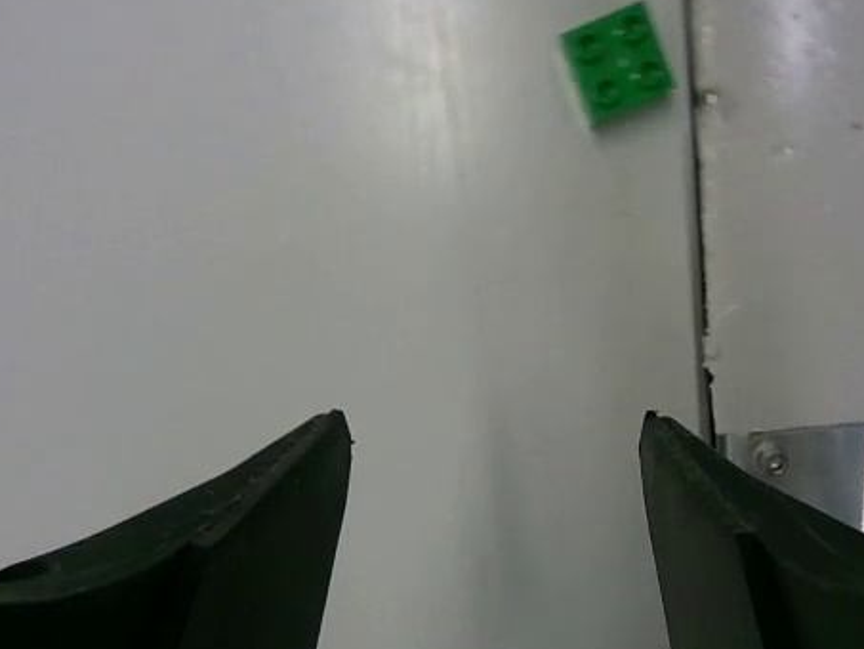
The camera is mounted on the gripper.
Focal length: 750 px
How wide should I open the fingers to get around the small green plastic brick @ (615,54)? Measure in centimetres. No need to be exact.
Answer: Roughly 3 centimetres
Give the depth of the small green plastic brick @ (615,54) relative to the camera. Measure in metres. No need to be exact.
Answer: Roughly 0.25 metres
